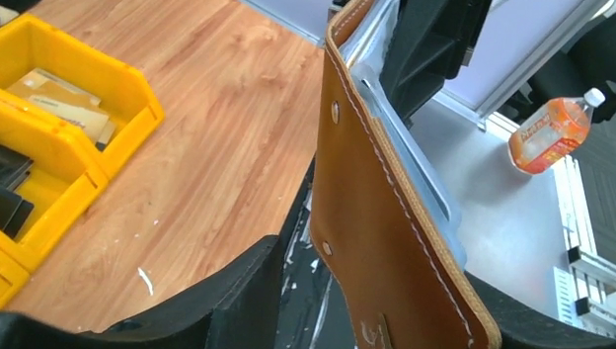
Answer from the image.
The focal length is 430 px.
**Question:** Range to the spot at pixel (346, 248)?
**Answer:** 0.142 metres

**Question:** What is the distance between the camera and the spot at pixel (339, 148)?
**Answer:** 0.125 metres

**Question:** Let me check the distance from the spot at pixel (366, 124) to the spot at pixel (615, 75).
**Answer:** 2.782 metres

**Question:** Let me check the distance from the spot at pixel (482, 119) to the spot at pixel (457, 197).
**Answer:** 0.269 metres

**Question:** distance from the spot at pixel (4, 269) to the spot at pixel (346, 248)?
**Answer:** 0.373 metres

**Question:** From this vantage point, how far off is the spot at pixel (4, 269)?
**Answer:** 0.387 metres

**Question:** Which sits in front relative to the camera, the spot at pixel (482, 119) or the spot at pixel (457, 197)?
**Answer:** the spot at pixel (457, 197)

